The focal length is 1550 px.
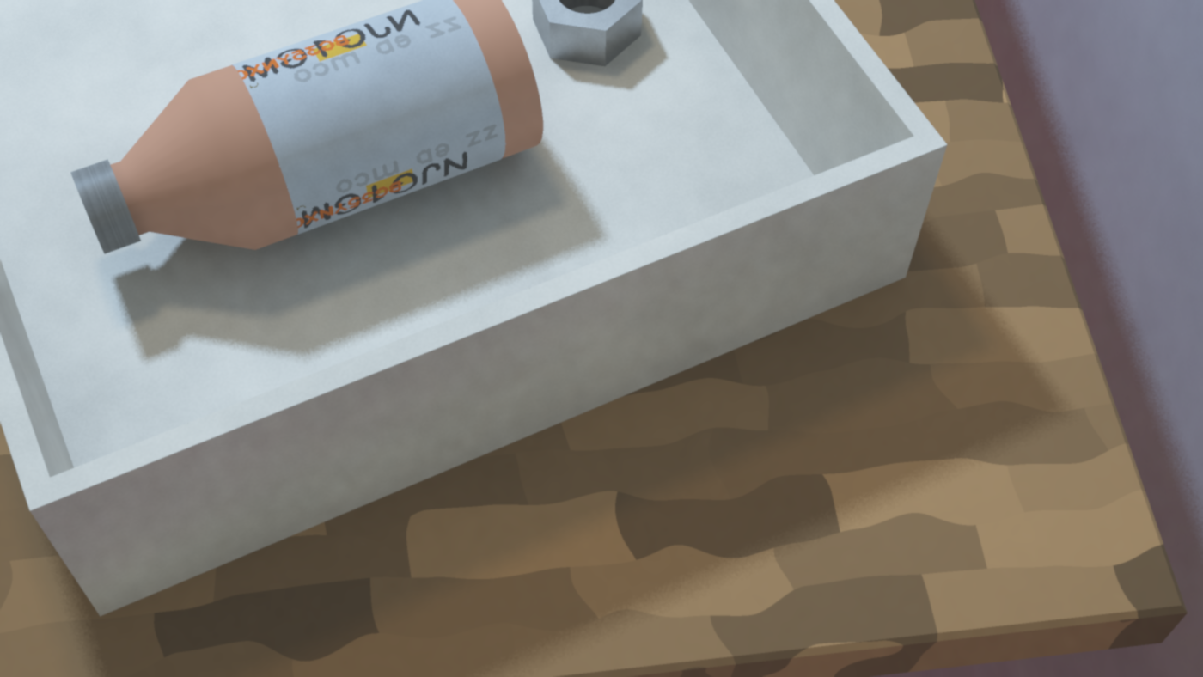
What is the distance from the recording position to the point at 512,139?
556mm

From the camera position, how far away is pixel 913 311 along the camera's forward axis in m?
0.557

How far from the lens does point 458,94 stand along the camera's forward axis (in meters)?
0.536

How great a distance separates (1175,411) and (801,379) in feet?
0.807

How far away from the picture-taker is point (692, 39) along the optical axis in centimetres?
62.3

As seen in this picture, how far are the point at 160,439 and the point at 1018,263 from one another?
31.2 cm

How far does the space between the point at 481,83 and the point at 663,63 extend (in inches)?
4.10

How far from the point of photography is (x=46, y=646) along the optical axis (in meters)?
0.485

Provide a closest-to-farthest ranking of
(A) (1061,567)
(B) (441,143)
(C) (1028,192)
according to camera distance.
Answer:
(A) (1061,567), (B) (441,143), (C) (1028,192)

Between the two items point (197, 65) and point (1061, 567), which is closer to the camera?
point (1061, 567)

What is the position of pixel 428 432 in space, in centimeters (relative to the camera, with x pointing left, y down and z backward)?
(5.5, 3.0, -49.4)

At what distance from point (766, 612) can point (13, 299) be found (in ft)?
0.926

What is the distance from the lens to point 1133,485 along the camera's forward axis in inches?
20.50

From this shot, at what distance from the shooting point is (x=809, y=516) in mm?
513

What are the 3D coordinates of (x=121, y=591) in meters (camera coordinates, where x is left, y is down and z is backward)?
(0.150, 0.079, -0.485)

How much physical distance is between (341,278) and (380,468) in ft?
0.293

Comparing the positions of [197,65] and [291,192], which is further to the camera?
[197,65]

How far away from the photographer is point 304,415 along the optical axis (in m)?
0.453

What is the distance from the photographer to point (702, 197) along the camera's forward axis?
1.903ft

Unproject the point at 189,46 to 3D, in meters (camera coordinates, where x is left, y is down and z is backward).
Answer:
(0.163, -0.116, -0.617)

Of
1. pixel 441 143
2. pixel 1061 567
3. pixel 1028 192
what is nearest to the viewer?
pixel 1061 567

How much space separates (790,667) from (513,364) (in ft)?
0.431

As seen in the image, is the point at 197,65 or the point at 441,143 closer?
the point at 441,143
